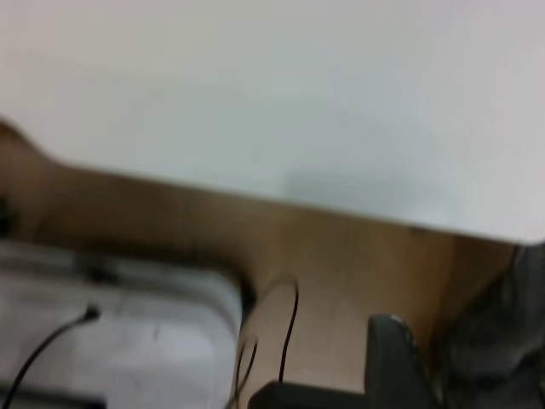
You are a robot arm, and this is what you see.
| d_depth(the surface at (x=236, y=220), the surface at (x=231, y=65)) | 30.0 cm |
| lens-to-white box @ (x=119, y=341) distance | 64.1 cm |
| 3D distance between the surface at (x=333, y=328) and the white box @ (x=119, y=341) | 28.8 cm |
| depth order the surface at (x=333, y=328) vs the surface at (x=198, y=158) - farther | the surface at (x=333, y=328) |
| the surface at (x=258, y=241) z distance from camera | 70.9 cm |
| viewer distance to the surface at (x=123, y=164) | 40.8 cm |
